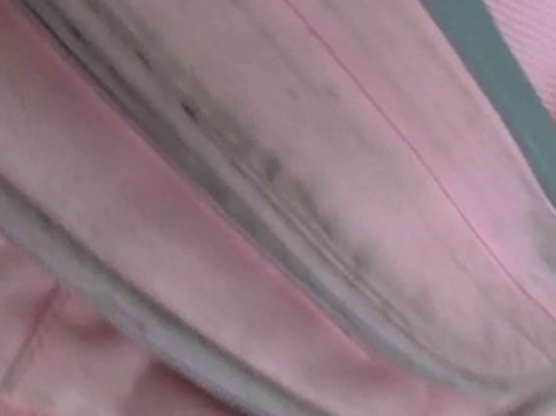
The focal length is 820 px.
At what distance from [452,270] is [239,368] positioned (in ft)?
0.15

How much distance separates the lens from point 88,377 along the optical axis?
0.15 metres

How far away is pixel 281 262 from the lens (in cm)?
15.4

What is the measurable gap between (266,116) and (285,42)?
0.042 feet

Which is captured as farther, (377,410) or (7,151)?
(377,410)

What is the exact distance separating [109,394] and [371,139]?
0.07 m

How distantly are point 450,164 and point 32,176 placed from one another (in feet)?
0.26

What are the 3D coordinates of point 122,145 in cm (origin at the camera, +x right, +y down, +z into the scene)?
(-2.7, -1.1, 14.0)

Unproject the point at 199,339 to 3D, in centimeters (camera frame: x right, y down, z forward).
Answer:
(-1.5, 2.5, 15.6)

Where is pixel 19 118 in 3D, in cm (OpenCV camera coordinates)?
(-4.2, -1.4, 13.2)

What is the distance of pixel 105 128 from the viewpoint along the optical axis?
13.9cm

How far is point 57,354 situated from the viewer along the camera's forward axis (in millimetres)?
149

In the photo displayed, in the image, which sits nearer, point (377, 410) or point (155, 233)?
point (155, 233)

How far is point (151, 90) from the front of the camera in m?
0.13

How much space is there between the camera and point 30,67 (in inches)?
5.17

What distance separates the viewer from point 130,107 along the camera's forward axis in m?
0.14

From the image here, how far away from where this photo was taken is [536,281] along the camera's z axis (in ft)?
0.58

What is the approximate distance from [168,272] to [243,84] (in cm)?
3.7

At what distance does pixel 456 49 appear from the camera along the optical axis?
15.7 cm

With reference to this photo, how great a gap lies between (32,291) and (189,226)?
31mm
